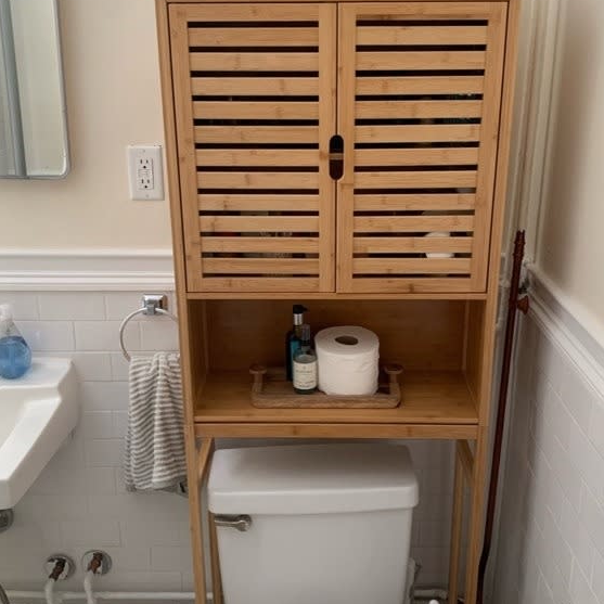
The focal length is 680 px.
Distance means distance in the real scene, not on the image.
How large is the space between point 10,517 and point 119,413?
0.41 meters

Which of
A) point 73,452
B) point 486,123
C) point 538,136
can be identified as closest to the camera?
point 486,123

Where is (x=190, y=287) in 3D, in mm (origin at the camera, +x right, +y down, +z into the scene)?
(-205, -26, 1249)

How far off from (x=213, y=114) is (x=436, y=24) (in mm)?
403

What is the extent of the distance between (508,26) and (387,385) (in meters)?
0.74

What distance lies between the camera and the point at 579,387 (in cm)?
114

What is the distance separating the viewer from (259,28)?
110cm

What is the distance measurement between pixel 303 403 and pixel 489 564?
2.54ft

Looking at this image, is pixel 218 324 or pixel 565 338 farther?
pixel 218 324

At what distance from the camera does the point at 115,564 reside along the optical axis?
1791mm

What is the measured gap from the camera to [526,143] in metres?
1.42

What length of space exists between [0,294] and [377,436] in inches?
36.2

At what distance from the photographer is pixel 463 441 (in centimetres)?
155

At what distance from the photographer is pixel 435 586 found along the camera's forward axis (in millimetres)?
1798

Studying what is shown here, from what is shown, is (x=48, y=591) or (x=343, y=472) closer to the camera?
(x=343, y=472)

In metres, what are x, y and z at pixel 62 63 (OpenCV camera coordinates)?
(-0.50, -0.50, 1.41)

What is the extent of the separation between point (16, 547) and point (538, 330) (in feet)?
4.61

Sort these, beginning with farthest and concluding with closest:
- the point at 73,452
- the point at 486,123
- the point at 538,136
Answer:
the point at 73,452
the point at 538,136
the point at 486,123

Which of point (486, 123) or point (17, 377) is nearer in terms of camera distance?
point (486, 123)

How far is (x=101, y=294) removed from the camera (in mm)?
1562

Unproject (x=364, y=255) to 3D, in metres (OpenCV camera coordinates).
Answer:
(0.11, -0.08, 1.23)

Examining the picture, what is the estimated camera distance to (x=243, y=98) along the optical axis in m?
1.15

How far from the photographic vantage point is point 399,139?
114cm
